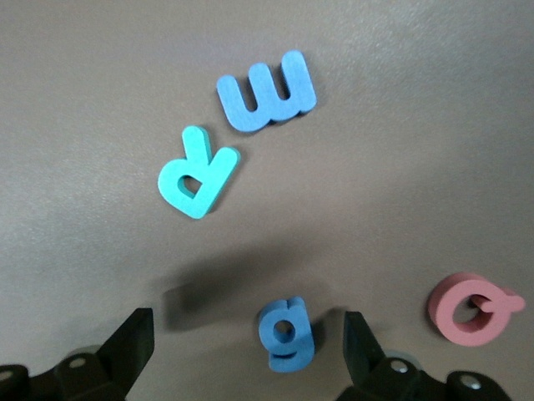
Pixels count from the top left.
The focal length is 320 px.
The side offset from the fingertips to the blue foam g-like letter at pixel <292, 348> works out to 0.8 inches right.
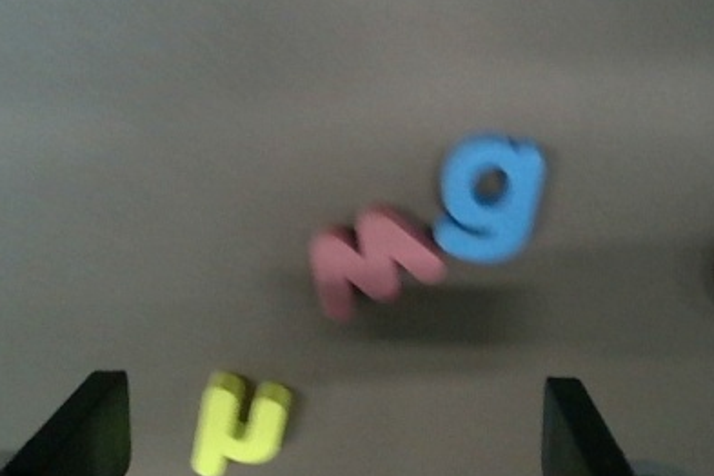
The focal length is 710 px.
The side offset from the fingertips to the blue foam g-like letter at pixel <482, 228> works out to 1.5 inches right.
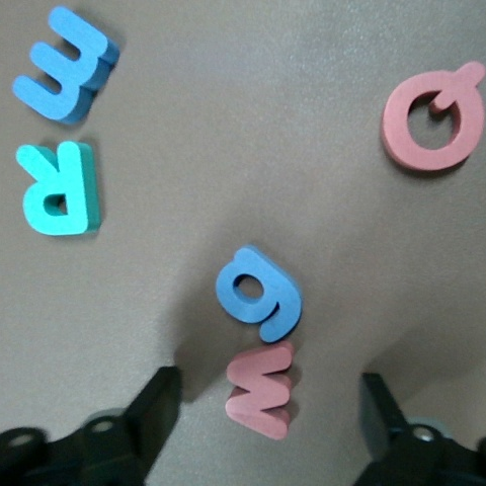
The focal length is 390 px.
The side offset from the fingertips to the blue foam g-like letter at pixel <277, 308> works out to 0.2 inches right.
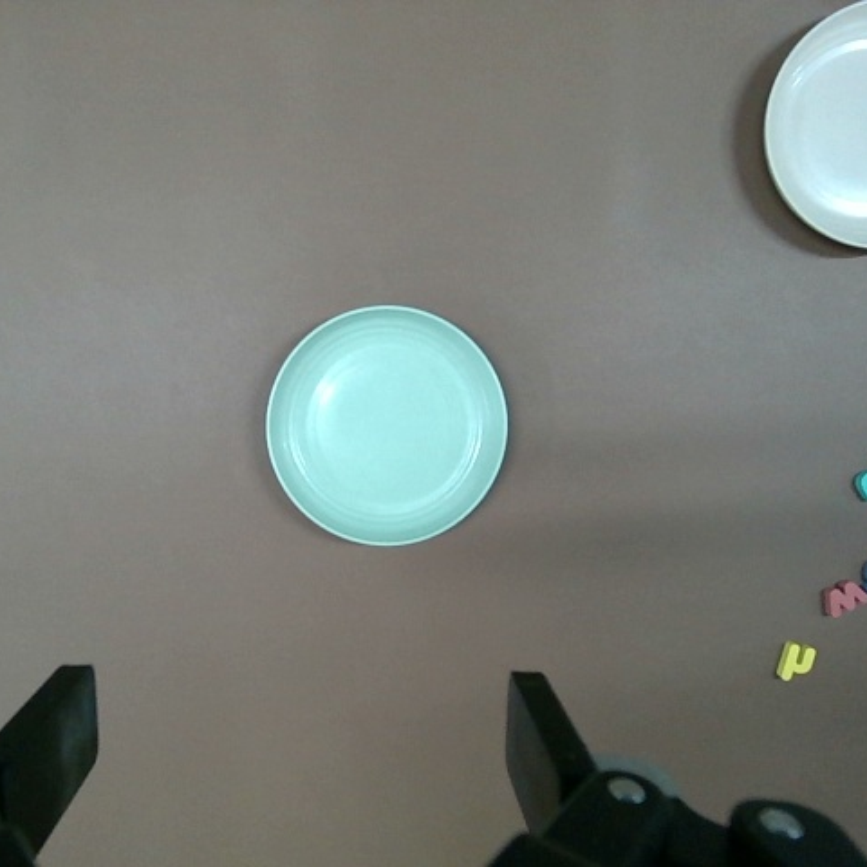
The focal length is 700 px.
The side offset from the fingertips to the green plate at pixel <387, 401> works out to 1.7 inches right.
